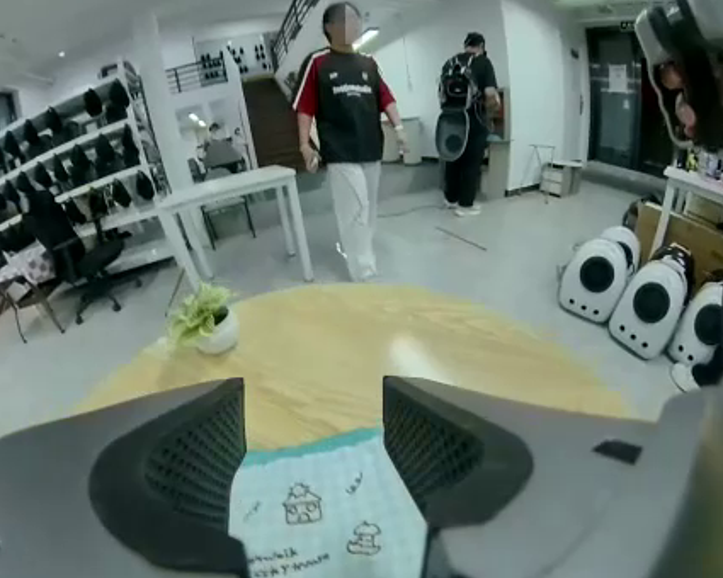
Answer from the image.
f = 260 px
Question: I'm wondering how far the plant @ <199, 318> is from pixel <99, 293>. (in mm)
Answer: Looks like 2791 millimeters.

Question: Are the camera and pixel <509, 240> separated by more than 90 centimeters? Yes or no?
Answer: yes

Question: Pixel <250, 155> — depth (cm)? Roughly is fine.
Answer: Around 389 centimeters.

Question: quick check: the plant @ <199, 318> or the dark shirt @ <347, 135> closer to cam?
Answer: the plant

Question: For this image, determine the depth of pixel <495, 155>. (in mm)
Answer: Roughly 2717 millimeters from the viewpoint.

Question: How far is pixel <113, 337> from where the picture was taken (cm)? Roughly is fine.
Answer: It's 135 centimeters away.

